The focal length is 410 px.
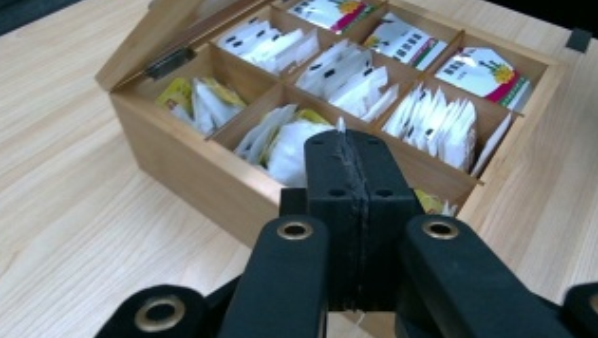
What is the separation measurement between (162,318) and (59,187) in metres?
0.291

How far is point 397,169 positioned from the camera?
104mm

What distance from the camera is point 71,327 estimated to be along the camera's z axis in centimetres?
24.4

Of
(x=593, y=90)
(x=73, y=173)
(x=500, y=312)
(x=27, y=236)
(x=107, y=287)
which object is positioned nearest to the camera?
(x=500, y=312)

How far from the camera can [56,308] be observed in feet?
0.822

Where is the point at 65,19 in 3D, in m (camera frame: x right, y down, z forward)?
(-0.252, -0.161, 0.455)

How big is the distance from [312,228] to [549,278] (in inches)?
10.01

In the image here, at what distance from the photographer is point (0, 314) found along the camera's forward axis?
248 millimetres

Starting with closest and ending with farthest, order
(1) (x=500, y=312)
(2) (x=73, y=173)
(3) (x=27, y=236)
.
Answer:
(1) (x=500, y=312), (3) (x=27, y=236), (2) (x=73, y=173)

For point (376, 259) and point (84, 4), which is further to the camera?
point (84, 4)

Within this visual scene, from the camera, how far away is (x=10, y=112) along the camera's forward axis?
359mm

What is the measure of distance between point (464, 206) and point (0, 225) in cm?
30.1

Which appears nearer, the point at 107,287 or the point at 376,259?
the point at 376,259

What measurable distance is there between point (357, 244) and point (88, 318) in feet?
0.729

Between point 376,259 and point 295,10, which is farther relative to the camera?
point 295,10

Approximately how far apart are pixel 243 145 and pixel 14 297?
170 mm

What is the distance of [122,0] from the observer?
1.582 feet

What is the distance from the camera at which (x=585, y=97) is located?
1.259ft

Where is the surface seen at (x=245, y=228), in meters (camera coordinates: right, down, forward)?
(-0.033, 0.038, 0.260)

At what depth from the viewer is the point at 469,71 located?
0.296m

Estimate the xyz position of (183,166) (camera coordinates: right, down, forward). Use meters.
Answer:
(-0.073, -0.002, 0.263)

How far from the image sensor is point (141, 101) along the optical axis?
0.856 ft

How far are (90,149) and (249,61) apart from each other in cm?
15.2
